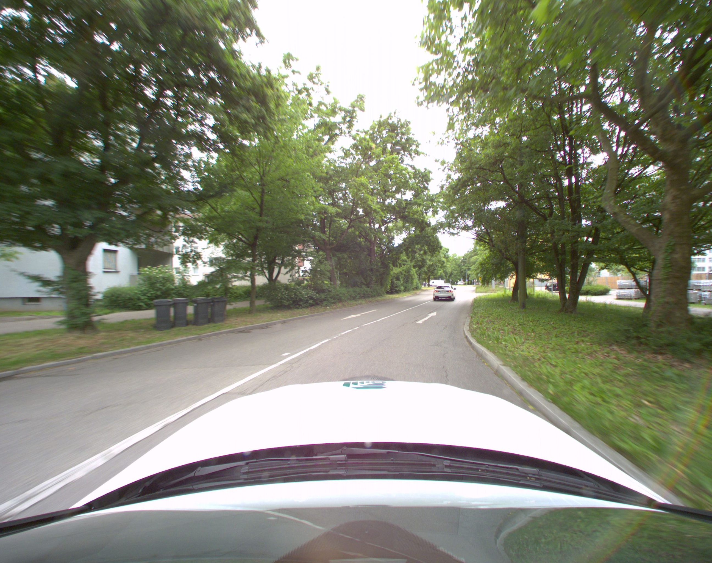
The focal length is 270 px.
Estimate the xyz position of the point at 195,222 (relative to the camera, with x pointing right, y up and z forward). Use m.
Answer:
(-7.60, 2.61, 12.22)

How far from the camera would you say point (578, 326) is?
8.27 m

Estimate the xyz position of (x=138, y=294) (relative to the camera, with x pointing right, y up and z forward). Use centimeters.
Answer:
(-1225, -82, 1469)

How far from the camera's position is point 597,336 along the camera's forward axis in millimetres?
5913

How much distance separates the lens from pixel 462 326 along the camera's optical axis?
9429 mm

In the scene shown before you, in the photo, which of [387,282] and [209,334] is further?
[387,282]

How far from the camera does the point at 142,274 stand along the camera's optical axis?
1856cm

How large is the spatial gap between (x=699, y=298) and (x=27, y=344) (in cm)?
3653

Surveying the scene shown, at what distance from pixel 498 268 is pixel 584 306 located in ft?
25.4

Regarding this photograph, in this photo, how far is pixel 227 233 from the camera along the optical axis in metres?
11.4

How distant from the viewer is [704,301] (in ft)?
55.6

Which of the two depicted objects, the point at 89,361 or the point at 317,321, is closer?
the point at 89,361

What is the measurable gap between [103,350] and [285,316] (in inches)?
246

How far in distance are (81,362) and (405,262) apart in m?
32.5

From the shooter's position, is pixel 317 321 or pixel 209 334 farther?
pixel 317 321

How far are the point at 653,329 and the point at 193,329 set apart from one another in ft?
37.4

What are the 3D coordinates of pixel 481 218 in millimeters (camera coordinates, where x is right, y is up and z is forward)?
(7187, 3606, 15859)

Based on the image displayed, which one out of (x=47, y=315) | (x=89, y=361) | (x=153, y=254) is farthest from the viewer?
(x=153, y=254)

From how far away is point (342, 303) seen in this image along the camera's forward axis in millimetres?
17497

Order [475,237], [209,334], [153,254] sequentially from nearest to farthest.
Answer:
1. [209,334]
2. [475,237]
3. [153,254]

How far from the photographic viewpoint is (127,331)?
748 cm

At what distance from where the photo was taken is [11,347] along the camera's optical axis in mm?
5675

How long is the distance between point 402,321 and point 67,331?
10552 mm
